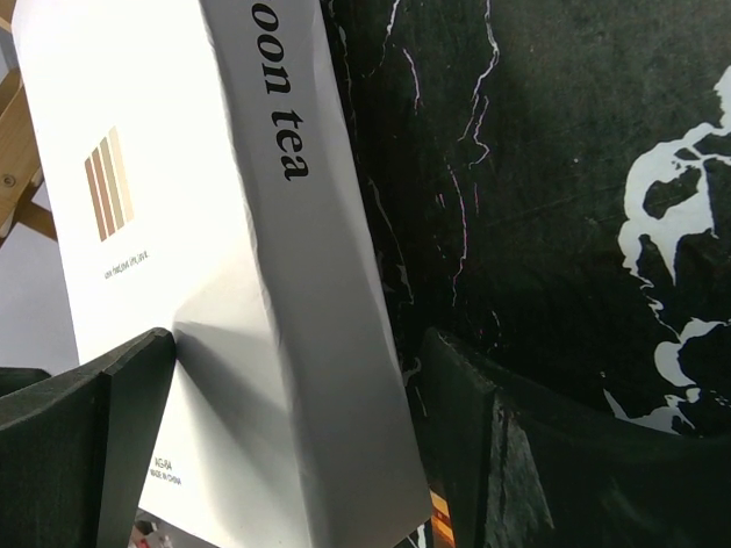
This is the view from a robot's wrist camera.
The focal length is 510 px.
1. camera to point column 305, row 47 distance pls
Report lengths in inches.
5
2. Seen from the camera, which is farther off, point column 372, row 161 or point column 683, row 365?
point column 372, row 161
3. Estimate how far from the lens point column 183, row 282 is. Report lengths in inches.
5
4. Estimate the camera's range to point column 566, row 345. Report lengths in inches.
5
